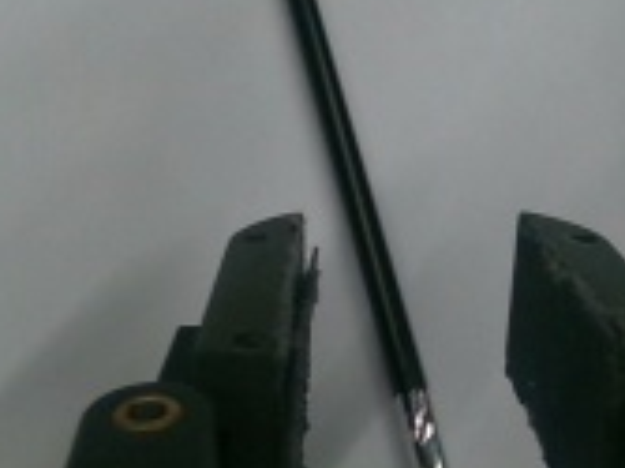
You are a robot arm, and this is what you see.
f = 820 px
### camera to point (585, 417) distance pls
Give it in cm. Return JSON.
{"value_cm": 8.1}

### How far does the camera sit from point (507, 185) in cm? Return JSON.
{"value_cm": 15.6}

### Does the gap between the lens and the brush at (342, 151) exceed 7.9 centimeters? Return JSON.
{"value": true}

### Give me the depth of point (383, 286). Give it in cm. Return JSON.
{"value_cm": 14.4}

